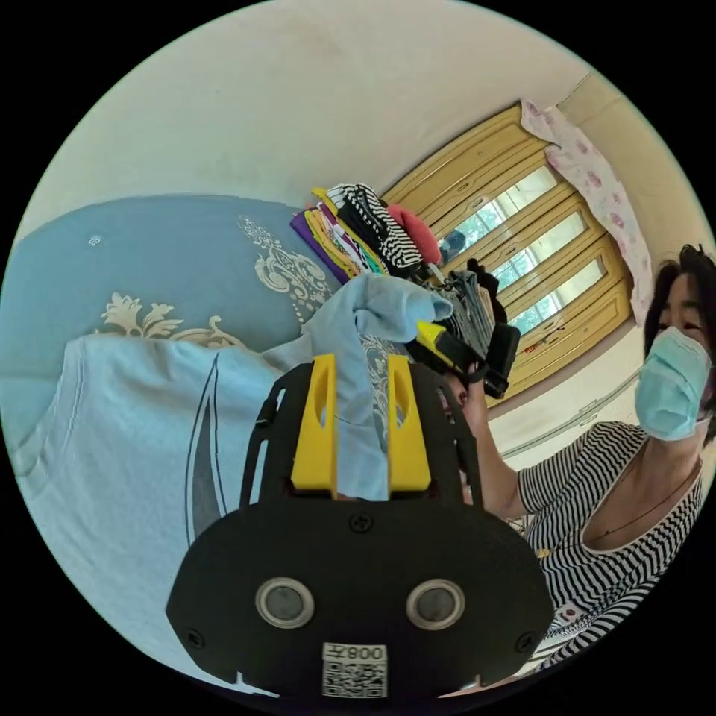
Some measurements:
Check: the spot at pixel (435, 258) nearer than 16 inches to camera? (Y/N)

N

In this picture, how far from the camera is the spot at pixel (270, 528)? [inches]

1.7 inches

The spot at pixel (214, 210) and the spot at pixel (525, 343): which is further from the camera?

the spot at pixel (525, 343)

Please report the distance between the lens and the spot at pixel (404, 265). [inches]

21.5 inches

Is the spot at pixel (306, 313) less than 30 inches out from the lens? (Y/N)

Y

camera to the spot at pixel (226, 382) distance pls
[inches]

8.3 inches

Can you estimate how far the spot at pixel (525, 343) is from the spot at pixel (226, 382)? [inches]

69.8 inches

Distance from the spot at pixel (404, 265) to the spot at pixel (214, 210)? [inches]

20.3 inches

